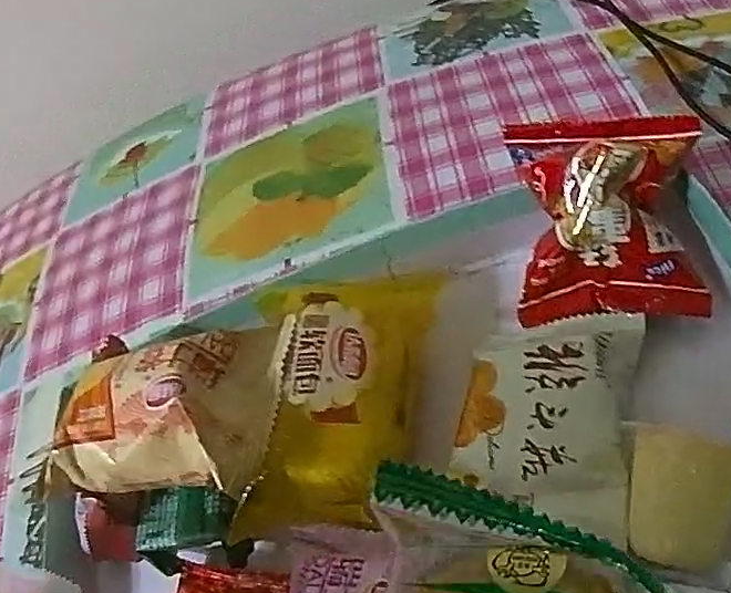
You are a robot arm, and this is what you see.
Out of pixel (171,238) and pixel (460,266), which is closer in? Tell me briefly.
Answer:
The closer one is pixel (460,266).
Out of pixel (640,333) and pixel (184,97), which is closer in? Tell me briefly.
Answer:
The closer one is pixel (640,333).
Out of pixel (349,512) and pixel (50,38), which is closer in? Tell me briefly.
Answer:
The closer one is pixel (349,512).
